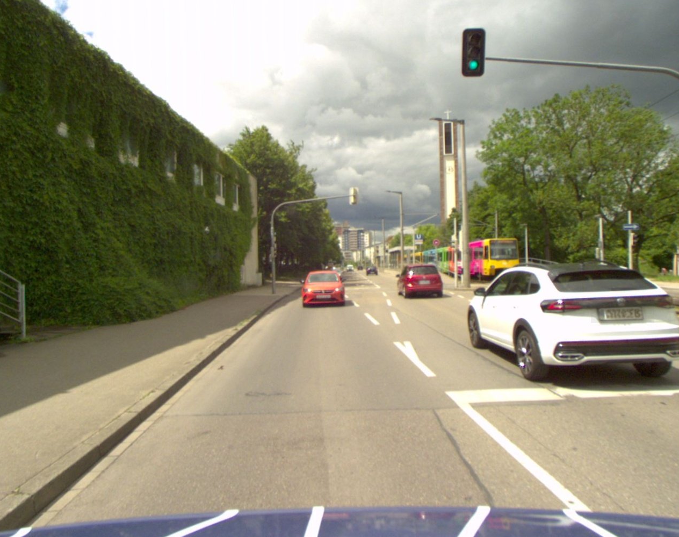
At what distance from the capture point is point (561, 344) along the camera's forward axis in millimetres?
5404

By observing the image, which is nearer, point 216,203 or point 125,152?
point 125,152

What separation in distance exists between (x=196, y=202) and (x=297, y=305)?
719cm

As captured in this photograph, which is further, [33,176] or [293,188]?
[293,188]

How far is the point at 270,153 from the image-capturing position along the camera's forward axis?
120 ft

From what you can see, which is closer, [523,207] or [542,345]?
[542,345]

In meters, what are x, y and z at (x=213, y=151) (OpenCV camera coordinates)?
(-6.94, -6.39, 26.31)

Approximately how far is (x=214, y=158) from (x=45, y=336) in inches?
679

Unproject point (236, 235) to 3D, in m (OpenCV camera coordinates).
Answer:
(-6.42, -2.04, 29.72)

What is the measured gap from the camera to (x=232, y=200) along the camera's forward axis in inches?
1201

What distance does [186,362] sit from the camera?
8719mm

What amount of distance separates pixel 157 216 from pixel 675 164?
44.0m

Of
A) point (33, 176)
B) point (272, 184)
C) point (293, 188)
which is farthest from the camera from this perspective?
point (272, 184)

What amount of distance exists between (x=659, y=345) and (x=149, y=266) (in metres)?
16.4

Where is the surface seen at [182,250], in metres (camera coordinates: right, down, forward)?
(-6.84, -0.78, 20.86)

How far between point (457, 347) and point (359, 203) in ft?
66.0

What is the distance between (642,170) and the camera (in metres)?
47.4

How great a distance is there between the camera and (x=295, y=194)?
44.6 meters

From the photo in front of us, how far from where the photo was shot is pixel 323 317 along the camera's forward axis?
16.5m

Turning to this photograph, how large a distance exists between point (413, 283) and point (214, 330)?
34.4ft

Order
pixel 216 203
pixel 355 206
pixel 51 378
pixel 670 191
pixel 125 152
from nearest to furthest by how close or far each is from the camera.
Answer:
1. pixel 51 378
2. pixel 125 152
3. pixel 216 203
4. pixel 355 206
5. pixel 670 191

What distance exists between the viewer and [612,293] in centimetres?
525

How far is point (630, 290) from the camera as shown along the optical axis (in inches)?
209
